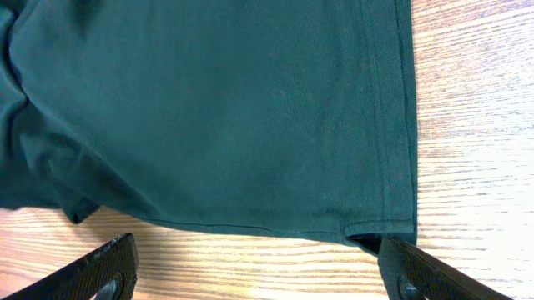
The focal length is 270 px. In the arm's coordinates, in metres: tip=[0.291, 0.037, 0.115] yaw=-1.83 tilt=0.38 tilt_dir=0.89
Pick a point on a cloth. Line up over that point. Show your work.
Cloth: at (210, 116)
Where the gripper would land: (321, 152)
Offset right in the image ≈ -0.097 m
Offset up in the image ≈ 0.023 m
Image right, in the arm's axes = (cos(yaw), sin(yaw)) = (cos(-1.83), sin(-1.83)) = (-0.256, -0.967)
Image up, in the arm's axes = (-sin(yaw), cos(yaw)) = (0.967, -0.256)
Move = offset right × image right + offset up × image up = -0.097 × (-0.256, -0.967) + 0.023 × (0.967, -0.256) = (0.047, 0.088) m
Goal = tip + move = (0.291, 0.037) + (0.047, 0.088) = (0.338, 0.125) m
Distance to move = √(0.047² + 0.088²) = 0.100 m
Already lined up (within 0.02 m)? 0.100 ≥ 0.02, so no
